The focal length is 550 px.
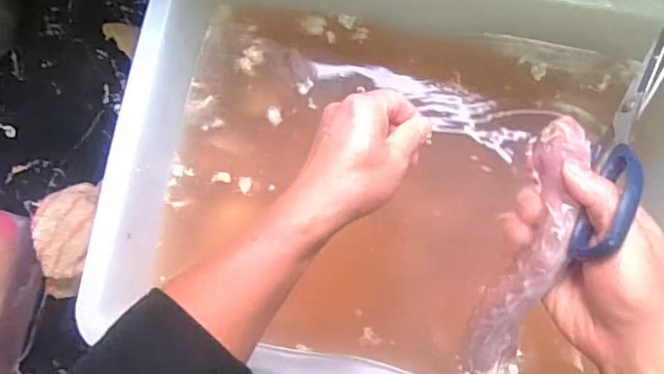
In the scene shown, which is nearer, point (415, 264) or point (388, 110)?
point (388, 110)

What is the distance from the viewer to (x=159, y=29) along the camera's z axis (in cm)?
50.5

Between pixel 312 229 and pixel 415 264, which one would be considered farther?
pixel 415 264

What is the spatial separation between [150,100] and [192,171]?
8.5 centimetres

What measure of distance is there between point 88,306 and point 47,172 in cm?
23.8

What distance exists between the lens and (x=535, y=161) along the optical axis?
34.4 cm

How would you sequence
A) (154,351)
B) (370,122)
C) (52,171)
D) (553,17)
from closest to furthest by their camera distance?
1. (154,351)
2. (370,122)
3. (553,17)
4. (52,171)

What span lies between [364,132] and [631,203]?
0.170m

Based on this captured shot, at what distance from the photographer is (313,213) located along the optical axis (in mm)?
359

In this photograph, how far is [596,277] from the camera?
1.030ft

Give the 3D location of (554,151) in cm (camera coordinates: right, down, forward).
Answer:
(13.8, -2.1, 33.3)

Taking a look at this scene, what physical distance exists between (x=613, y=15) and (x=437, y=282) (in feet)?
0.942

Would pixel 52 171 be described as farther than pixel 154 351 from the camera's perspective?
Yes

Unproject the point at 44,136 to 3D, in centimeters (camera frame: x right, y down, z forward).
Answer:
(-32.9, -5.7, 66.3)

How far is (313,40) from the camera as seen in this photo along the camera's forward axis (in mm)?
568

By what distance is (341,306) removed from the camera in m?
0.558

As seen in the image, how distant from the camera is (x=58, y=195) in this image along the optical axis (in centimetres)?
61.8

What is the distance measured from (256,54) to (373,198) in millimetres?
256

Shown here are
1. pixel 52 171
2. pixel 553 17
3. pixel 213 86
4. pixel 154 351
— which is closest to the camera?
pixel 154 351

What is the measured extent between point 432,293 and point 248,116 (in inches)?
9.98

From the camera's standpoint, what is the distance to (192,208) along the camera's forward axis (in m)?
0.559

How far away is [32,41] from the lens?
25.99 inches

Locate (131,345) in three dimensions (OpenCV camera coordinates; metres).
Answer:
(-0.116, 0.094, 0.329)
